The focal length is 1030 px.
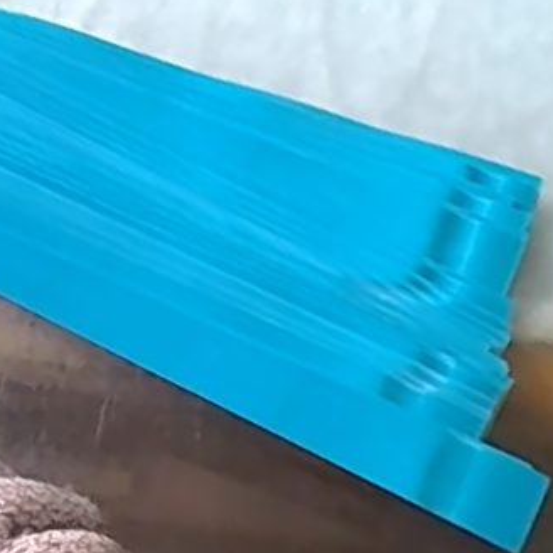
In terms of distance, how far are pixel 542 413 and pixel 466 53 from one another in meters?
0.150

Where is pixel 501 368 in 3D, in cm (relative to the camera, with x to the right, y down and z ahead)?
(7.0, 2.9, 33.6)

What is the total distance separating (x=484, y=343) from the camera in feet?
1.120

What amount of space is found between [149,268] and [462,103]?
14.4 centimetres

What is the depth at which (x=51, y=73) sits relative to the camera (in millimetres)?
382

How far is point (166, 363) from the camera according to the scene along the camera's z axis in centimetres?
33.1

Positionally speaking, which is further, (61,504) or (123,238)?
(123,238)

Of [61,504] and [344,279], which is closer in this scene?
[61,504]

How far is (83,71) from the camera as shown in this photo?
384 mm

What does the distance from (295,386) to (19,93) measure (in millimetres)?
151

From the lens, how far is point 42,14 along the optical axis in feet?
1.318

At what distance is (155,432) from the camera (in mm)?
320

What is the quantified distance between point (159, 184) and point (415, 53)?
0.122 m

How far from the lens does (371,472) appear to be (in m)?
0.320

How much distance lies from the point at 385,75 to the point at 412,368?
0.431 feet

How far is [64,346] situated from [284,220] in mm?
87

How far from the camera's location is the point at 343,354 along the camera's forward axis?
1.099 ft

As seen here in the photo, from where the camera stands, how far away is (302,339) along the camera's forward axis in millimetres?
336

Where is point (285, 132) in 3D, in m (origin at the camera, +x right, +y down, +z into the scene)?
(0.003, -0.053, 0.382)

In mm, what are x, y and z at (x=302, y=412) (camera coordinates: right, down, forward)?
(8, 43, 325)
